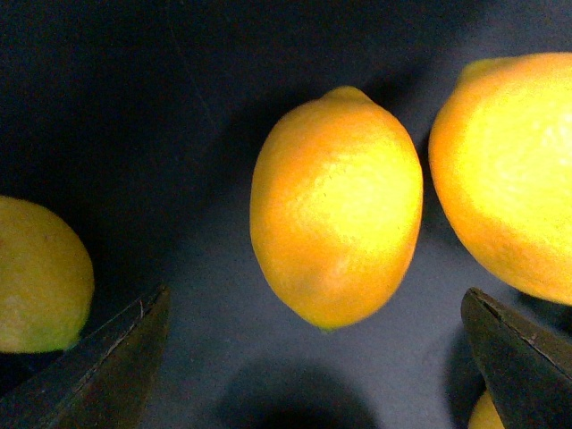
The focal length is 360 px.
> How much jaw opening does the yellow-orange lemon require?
2.4 inches
